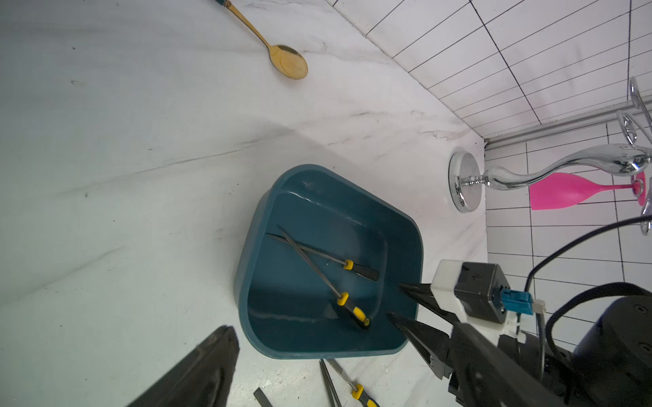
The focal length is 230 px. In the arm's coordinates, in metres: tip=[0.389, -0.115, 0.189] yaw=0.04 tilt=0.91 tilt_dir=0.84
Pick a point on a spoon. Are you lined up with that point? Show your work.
Spoon: pixel (288, 61)
Spot straight below the gripper: (242, 289)
Offset right in the image ≈ 0.063 m
Offset up in the image ≈ 0.241 m
Image right, in the arm's axes = (cos(yaw), sin(yaw)) = (cos(0.04), sin(0.04)) = (0.999, 0.040)
Image up, in the arm's axes = (-sin(yaw), cos(yaw)) = (-0.040, 0.999)
Move = offset right × image right + offset up × image up = 0.063 × (0.999, 0.040) + 0.241 × (-0.040, 0.999) = (0.053, 0.243) m
Goal = tip + move = (0.389, -0.115) + (0.053, 0.243) = (0.442, 0.128) m
Length of the move = √(0.053² + 0.243²) = 0.249 m
Lined up (within 0.02 m)? 0.249 ≥ 0.02, so no
